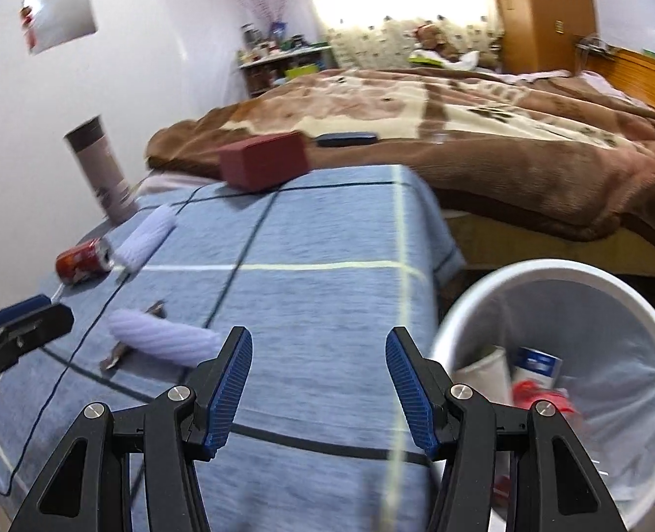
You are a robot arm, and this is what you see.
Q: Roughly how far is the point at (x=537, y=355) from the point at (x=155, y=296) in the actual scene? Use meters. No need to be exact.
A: 0.38 meters.
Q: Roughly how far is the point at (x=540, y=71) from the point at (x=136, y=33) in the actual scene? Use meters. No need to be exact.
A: 2.35 meters.
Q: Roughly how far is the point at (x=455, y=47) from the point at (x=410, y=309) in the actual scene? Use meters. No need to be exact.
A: 2.57 meters.
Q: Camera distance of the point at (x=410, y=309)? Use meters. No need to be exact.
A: 0.22 meters.
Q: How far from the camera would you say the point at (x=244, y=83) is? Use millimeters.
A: 2086 millimeters.
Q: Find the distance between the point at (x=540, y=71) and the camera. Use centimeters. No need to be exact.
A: 121 centimeters.
